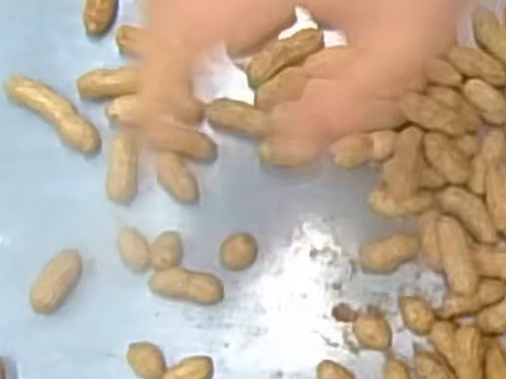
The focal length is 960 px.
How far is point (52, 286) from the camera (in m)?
0.43
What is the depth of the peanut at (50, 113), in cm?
45.6
